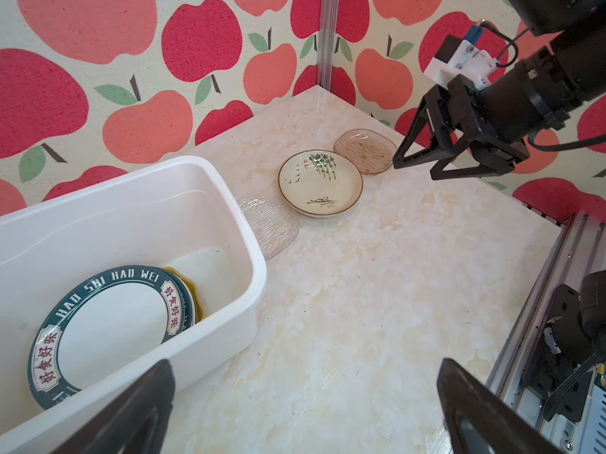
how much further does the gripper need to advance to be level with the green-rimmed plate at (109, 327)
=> About 20.8 cm.
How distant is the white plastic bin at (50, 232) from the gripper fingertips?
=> About 39.4 cm.
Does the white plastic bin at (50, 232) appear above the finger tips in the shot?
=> Yes.
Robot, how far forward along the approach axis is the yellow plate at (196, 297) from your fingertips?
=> About 25.7 cm.
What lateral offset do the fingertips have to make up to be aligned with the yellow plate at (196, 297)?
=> Left: 16.3 cm.
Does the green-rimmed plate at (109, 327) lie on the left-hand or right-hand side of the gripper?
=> Left.
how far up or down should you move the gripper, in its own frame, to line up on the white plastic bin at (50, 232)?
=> Down: 7.6 cm.
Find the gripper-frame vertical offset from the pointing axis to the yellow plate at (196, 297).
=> Down: 20.0 cm.
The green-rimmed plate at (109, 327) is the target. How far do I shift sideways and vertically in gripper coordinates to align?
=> Left: 26.5 cm / down: 20.3 cm.
